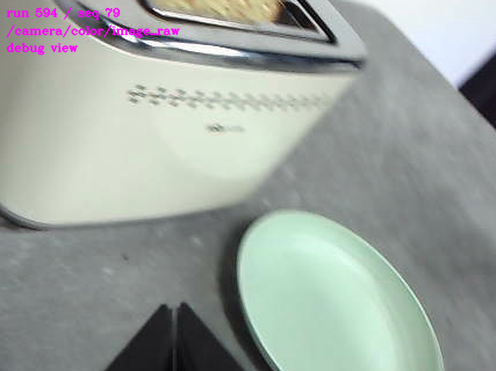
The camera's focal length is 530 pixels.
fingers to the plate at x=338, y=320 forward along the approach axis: 0.292 m
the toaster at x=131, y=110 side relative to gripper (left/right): left
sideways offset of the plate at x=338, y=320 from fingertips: right by 0.143 m
